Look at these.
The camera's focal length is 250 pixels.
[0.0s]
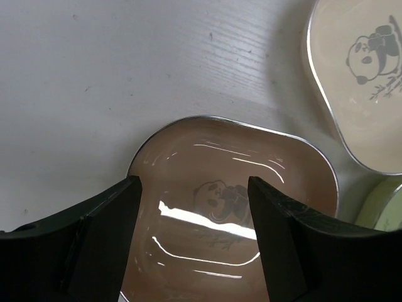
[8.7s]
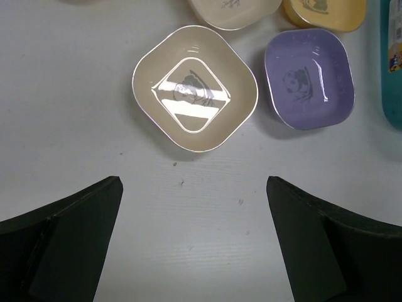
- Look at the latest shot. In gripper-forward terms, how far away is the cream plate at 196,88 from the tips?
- 20 cm
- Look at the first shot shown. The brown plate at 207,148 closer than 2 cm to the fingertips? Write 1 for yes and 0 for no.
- 0
